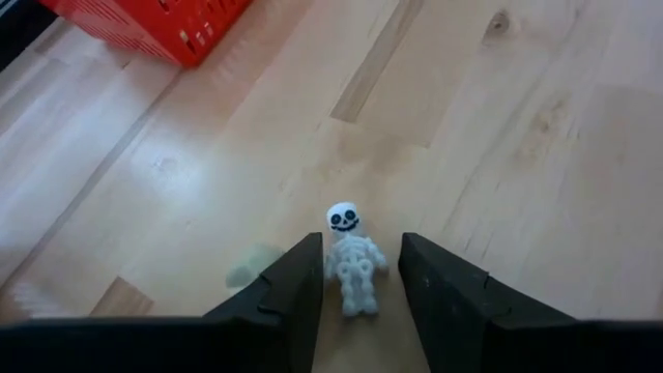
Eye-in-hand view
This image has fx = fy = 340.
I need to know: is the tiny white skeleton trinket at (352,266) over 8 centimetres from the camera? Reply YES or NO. YES
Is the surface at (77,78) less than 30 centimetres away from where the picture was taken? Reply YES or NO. YES
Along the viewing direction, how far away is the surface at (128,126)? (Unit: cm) 14.7 centimetres
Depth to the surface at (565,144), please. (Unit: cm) 10.0 centimetres
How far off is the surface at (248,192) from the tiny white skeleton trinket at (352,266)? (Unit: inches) 1.9 inches
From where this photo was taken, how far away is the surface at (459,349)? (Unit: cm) 6.8 centimetres
